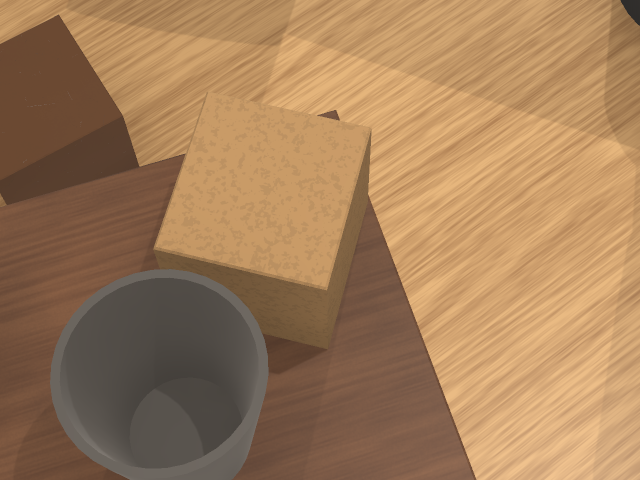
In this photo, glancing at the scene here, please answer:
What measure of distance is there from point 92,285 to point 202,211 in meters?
0.080

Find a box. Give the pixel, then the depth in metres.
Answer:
[270,211], 0.422 metres

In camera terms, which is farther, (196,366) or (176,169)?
(176,169)

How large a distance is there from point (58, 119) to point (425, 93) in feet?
0.585

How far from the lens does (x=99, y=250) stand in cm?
48.7

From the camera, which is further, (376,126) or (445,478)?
(376,126)

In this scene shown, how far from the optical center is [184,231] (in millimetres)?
420

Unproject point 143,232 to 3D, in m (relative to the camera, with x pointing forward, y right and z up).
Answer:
(0.489, -0.071, 0.003)

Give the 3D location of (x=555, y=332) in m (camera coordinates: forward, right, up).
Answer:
(0.541, 0.104, -0.041)

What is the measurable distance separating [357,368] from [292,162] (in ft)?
0.286

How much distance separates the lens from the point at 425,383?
1.518ft

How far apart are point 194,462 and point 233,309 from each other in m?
0.051

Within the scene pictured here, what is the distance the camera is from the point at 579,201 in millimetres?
567

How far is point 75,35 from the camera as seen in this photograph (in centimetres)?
60.7

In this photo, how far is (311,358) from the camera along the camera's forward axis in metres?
0.467

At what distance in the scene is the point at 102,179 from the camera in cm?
49.9

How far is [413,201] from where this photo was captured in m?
0.568

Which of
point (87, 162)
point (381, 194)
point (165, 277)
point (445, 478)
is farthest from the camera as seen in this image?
point (381, 194)
